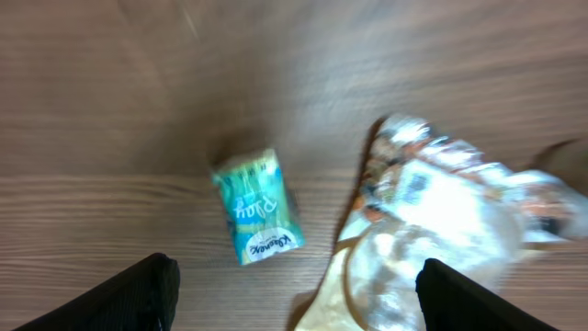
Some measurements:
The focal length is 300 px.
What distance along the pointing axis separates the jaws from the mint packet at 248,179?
10.2 centimetres
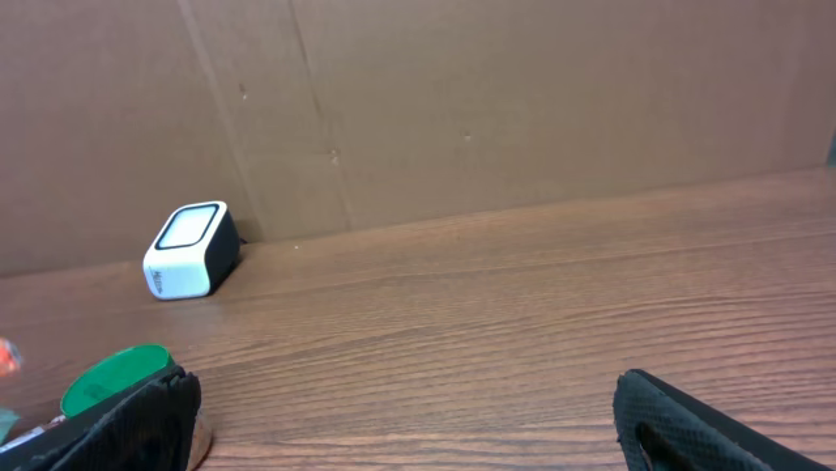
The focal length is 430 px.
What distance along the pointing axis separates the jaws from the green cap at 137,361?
16.1 centimetres
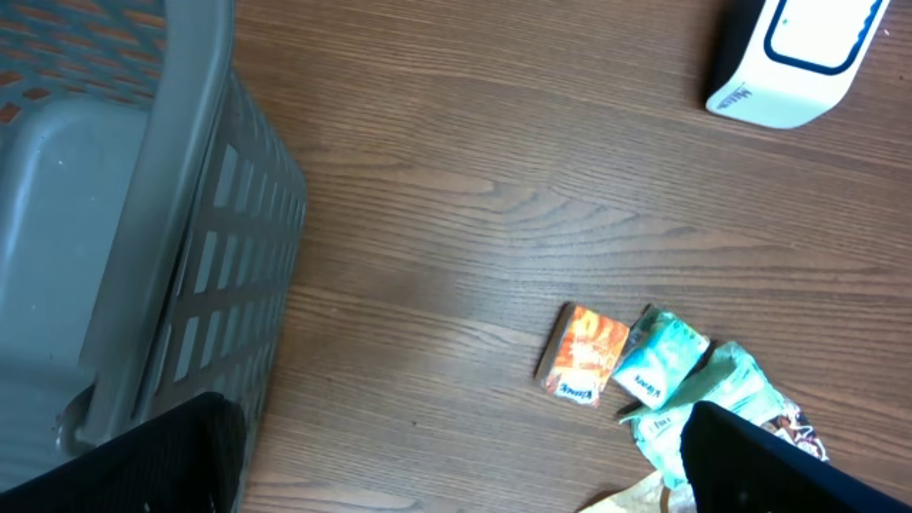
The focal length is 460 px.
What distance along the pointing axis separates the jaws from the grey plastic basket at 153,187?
4.1 centimetres
